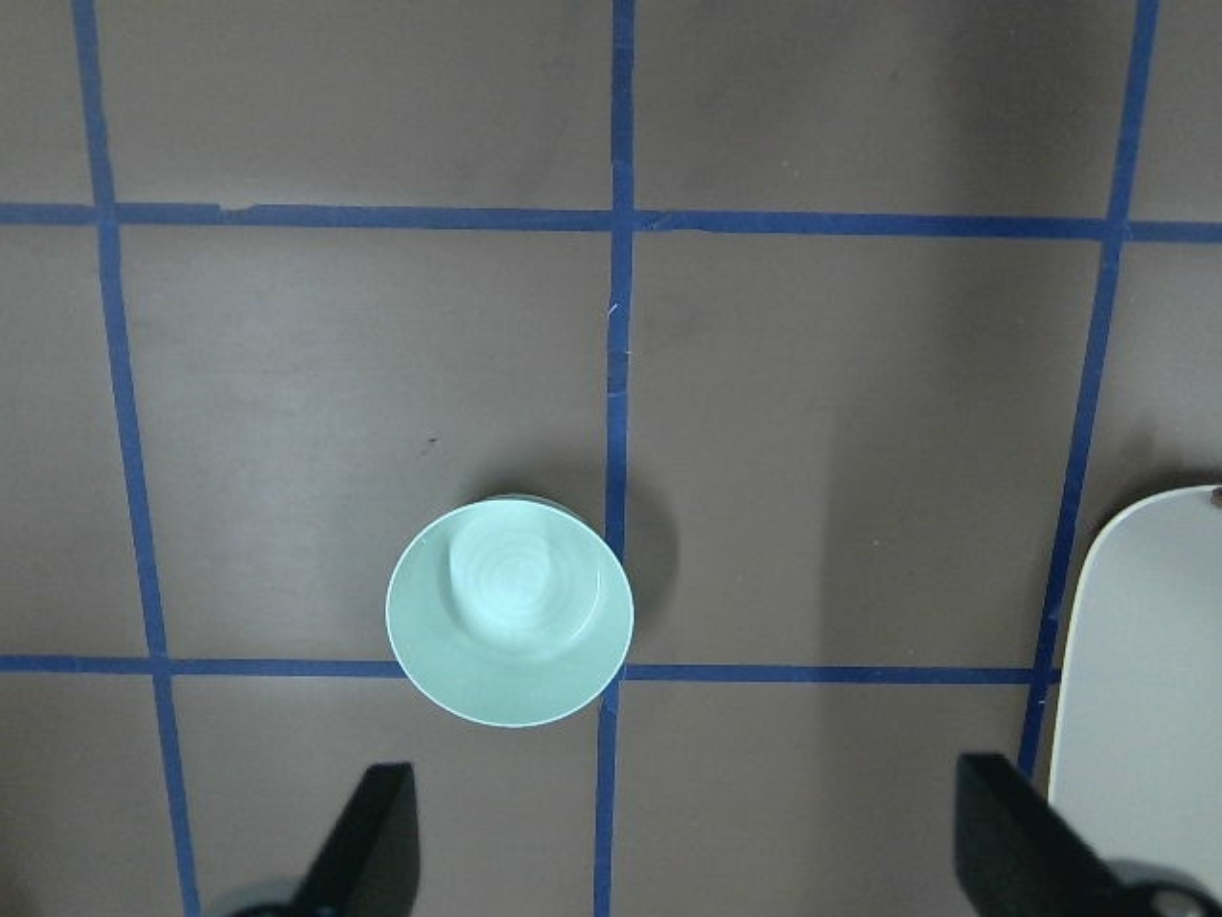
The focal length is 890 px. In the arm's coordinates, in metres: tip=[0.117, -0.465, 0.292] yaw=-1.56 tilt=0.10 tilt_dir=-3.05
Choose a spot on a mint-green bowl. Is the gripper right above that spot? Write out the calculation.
Mint-green bowl: pixel (506, 597)
Where the gripper would land: (634, 453)
Offset right in the picture ≈ -0.069 m
Offset up in the picture ≈ -0.075 m
Picture right, in the arm's axes = (cos(yaw), sin(yaw)) = (cos(-1.56), sin(-1.56)) = (0.011, -1.000)
Picture up, in the arm's axes = (-sin(yaw), cos(yaw)) = (1.000, 0.011)
Move = offset right · picture right + offset up · picture up = -0.069 · (0.011, -1.000) + (-0.075) · (1.000, 0.011) = (-0.076, 0.068) m
Goal = tip + move = (0.117, -0.465) + (-0.076, 0.068) = (0.041, -0.397) m
Distance to move = √((-0.076)² + 0.068²) = 0.102 m
Lined up (within 0.02 m)? 0.102 ≥ 0.02, so no
